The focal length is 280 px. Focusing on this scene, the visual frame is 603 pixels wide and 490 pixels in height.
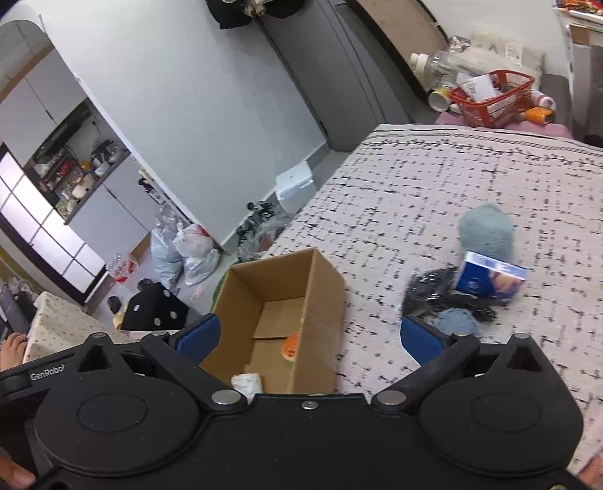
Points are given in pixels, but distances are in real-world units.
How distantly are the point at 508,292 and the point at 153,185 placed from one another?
5.345 ft

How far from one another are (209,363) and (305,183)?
1121 mm

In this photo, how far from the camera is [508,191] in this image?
35.2cm

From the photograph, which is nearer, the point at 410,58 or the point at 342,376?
the point at 342,376

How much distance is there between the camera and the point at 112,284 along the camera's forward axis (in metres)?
2.205

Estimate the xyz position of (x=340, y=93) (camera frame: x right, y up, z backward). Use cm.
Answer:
(15.9, 80.6, -130.2)

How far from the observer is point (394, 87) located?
2.108 ft

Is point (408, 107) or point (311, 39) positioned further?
point (311, 39)

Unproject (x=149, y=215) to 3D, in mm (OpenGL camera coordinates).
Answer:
(-1435, 292, -2215)

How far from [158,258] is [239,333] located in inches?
53.47

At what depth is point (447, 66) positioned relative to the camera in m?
0.562

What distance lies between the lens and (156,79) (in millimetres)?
986

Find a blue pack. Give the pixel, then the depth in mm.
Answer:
(490,279), 242 mm

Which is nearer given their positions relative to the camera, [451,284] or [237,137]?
[451,284]

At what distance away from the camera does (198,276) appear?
143.5cm

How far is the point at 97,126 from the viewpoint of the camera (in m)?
1.975

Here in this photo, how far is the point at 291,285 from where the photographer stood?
1.353 feet

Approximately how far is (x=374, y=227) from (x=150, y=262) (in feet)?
6.975
